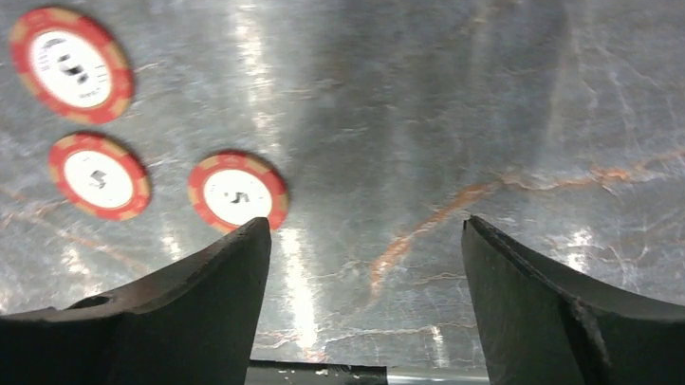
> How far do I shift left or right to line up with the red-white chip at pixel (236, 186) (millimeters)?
50mm left
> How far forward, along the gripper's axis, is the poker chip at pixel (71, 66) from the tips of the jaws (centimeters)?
3.5cm
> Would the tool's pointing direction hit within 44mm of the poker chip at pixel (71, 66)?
No
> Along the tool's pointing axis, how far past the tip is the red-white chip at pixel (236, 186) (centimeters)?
1.7cm
